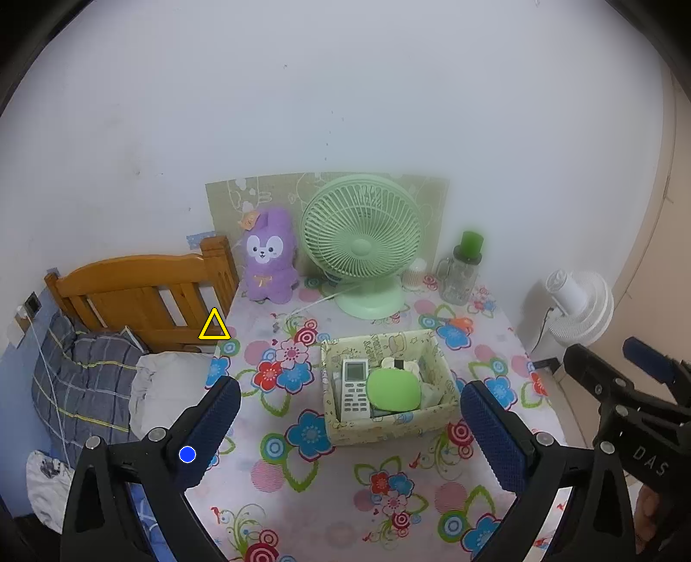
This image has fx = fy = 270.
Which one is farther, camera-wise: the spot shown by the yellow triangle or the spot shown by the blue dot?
The spot shown by the yellow triangle.
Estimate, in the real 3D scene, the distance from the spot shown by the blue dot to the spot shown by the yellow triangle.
Around 0.854 m.
